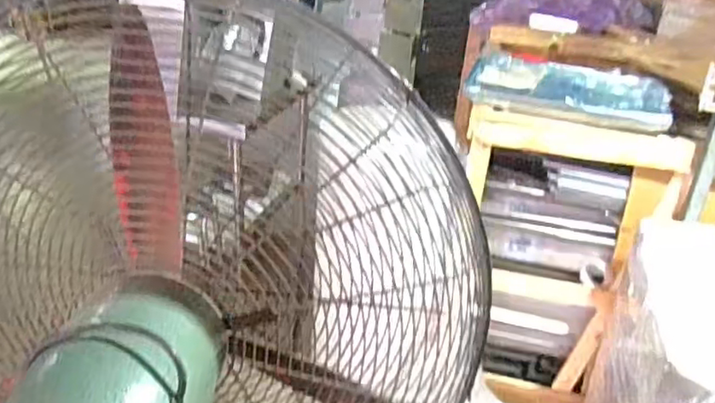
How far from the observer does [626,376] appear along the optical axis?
1470mm

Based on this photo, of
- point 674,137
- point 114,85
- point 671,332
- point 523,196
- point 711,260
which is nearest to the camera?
point 114,85

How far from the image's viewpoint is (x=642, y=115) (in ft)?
5.516

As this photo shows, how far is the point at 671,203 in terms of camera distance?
1.685m

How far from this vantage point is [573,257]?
1.874 m

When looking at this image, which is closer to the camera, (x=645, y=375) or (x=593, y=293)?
(x=645, y=375)

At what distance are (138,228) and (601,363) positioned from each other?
5.040 feet

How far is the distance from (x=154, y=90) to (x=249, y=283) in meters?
0.208

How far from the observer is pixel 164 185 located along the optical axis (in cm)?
60.2

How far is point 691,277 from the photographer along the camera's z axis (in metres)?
1.443

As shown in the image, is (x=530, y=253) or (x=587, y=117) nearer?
(x=587, y=117)

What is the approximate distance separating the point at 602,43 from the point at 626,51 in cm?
13.1

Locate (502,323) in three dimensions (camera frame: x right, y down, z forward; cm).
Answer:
(49.0, 41.2, 203.9)

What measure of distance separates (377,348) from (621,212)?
1.389 m

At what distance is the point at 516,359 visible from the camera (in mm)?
2082

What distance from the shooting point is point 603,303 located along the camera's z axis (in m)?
1.859

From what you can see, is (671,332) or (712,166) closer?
(671,332)

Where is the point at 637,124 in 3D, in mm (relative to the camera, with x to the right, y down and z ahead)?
(781, -215, 1678)

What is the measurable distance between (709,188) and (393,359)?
136.7 cm

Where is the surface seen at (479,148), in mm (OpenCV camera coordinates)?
(360, -158, 1784)

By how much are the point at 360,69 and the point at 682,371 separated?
41.74 inches

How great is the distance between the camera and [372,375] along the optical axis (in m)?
0.618

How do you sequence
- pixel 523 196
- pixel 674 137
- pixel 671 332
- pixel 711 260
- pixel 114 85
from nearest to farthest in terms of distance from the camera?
pixel 114 85 < pixel 671 332 < pixel 711 260 < pixel 674 137 < pixel 523 196
